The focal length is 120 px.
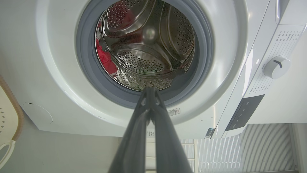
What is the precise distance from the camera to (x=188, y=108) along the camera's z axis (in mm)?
390

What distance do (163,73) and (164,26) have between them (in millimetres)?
289

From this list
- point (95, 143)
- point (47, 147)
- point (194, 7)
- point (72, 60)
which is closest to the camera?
point (194, 7)

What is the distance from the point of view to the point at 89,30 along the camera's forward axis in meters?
0.28

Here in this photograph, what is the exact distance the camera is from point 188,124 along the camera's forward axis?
404mm

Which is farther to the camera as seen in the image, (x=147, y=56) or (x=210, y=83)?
(x=147, y=56)

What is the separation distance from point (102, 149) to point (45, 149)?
25.71 inches

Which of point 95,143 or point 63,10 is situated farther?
point 95,143

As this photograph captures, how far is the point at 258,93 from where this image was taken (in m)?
0.34

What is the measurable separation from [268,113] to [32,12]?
72.8 centimetres

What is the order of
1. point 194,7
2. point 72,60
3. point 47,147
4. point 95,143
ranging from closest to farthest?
point 194,7 → point 72,60 → point 47,147 → point 95,143

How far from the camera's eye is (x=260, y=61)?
0.28 meters

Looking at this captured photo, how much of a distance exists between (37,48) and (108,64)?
0.24 meters

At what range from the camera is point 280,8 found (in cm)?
22.1

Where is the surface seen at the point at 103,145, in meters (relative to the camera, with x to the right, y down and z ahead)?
(-0.467, 0.587, 1.132)

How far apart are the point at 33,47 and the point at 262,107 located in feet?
2.25

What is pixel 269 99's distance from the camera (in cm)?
35.8

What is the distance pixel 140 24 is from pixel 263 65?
0.53 m

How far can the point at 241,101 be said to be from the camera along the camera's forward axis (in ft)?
1.16

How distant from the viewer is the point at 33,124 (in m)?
0.48

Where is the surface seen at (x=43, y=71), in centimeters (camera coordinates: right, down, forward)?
(-30.1, -3.5, 31.9)

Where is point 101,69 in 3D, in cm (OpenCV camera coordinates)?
(-17.3, -4.8, 39.9)

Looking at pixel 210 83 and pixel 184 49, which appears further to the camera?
pixel 184 49
